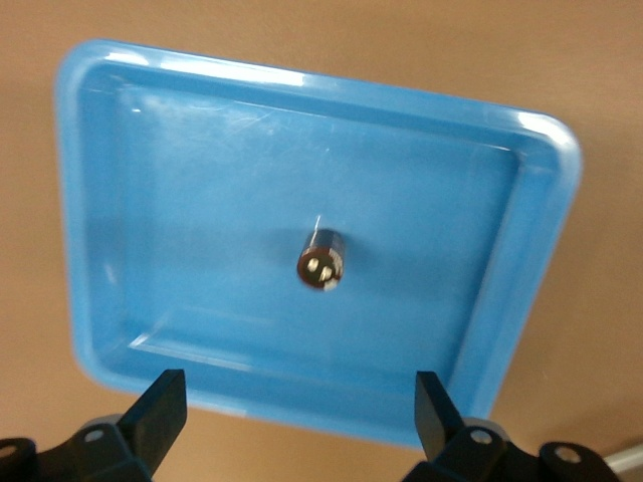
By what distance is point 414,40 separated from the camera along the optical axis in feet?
0.803

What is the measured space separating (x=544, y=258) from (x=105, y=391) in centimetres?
38.4

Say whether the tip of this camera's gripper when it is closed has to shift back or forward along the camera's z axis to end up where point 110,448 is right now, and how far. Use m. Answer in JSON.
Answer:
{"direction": "back", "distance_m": 0.066}

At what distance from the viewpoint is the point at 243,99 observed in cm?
26.0

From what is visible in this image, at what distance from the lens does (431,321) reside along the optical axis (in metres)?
0.309

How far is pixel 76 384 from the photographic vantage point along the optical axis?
0.358m

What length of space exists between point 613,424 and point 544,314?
128mm

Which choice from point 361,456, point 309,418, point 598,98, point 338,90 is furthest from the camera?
point 361,456

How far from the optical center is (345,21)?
0.801 ft

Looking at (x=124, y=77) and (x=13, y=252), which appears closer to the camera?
(x=124, y=77)

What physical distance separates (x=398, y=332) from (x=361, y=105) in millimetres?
179

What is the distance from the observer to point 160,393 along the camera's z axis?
12.9 centimetres

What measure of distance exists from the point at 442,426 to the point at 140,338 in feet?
0.969

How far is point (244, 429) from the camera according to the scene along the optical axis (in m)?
0.361

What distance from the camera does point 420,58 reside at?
248mm

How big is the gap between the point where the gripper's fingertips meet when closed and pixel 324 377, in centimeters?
17.7

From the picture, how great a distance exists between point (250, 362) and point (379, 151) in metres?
0.205

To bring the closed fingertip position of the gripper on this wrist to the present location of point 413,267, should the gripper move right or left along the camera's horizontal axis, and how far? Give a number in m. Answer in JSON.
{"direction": "right", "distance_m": 0.077}

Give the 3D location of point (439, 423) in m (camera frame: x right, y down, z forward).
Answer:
(0.035, 0.054, 0.117)

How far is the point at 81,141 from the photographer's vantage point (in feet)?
0.851

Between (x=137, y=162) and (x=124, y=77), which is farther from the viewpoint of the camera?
(x=137, y=162)

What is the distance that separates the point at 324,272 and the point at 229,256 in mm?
94

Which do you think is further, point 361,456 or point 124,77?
point 361,456

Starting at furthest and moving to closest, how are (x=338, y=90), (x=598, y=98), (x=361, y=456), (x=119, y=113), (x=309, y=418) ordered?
1. (x=361, y=456)
2. (x=309, y=418)
3. (x=119, y=113)
4. (x=598, y=98)
5. (x=338, y=90)

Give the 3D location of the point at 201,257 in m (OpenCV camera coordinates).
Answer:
(-0.097, 0.010, 0.305)

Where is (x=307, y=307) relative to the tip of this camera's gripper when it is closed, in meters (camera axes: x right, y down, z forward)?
(-0.003, -0.012, 0.149)

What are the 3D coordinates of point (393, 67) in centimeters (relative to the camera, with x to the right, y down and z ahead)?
(4.4, -11.5, 25.1)
